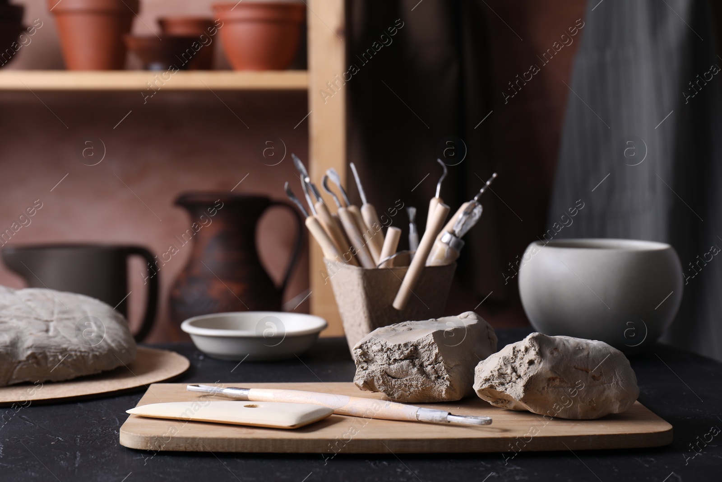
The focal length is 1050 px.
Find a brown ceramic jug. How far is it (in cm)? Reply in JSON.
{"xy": [227, 257], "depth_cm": 117.4}
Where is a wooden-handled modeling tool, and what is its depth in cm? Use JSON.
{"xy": [346, 404], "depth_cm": 68.9}
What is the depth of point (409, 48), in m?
1.19
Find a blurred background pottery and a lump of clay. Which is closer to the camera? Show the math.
Blurred background pottery: pixel (601, 290), depth: about 84.3 cm
Lump of clay: pixel (557, 378), depth: about 67.2 cm
Depths: 67.2 < 84.3
Closer: lump of clay
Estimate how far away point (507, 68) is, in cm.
129.6
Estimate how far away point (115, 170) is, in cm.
132.3
